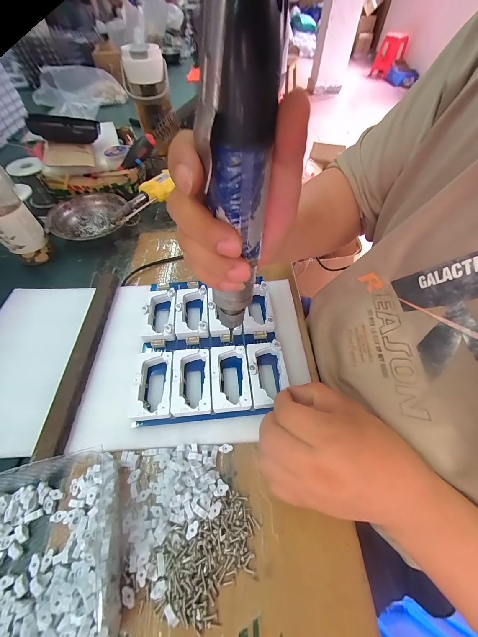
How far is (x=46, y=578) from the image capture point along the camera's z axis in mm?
185

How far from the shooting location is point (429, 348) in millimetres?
208

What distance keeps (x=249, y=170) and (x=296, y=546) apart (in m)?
0.286

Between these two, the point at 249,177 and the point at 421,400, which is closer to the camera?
the point at 249,177

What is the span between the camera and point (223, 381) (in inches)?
10.60

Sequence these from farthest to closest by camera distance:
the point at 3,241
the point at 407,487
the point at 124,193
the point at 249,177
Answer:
the point at 124,193, the point at 3,241, the point at 407,487, the point at 249,177

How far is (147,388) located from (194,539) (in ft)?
0.456

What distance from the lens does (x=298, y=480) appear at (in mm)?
174

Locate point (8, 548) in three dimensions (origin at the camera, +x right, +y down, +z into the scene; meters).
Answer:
(-0.187, 0.187, 0.195)

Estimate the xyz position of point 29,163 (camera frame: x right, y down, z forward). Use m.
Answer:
(-0.388, -0.287, 0.444)

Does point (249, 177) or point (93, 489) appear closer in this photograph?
point (249, 177)

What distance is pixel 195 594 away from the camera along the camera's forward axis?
0.182 m

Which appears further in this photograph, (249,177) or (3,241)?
(3,241)

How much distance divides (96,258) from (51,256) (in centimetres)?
7.2

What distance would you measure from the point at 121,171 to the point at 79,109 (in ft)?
1.626

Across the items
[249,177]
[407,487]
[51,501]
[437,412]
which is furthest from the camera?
[51,501]

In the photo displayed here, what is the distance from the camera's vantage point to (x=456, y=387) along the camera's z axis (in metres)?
0.184

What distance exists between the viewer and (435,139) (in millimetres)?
200

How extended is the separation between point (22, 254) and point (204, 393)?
365 millimetres

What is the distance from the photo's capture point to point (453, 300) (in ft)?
0.637

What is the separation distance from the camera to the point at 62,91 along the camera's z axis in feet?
2.481

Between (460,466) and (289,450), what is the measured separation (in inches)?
4.84

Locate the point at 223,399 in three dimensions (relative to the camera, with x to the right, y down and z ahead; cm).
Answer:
(-1.6, 8.1, 24.2)
